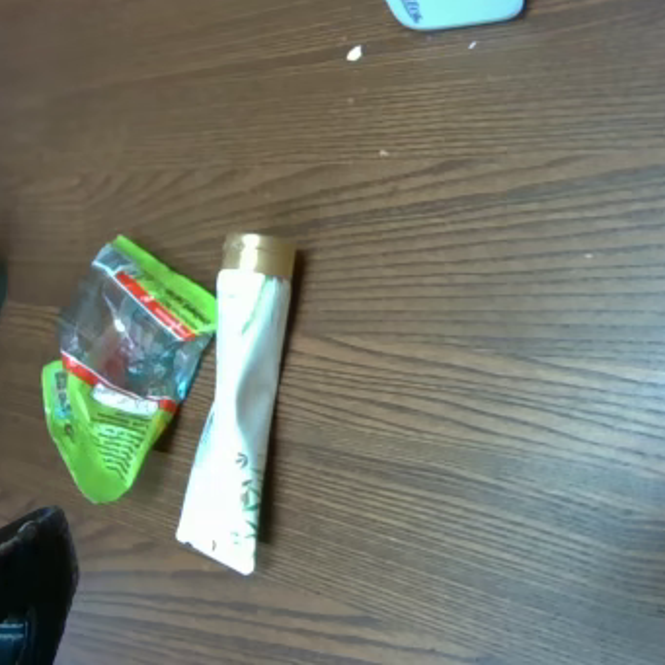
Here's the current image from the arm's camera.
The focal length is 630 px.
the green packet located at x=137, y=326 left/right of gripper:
left
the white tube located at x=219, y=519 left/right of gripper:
left
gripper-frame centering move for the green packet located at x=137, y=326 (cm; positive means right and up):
-17.6, -13.0
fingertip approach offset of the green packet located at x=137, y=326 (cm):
34.0
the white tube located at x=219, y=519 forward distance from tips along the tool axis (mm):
238
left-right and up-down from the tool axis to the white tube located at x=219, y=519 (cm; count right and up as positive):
-10.2, -21.6
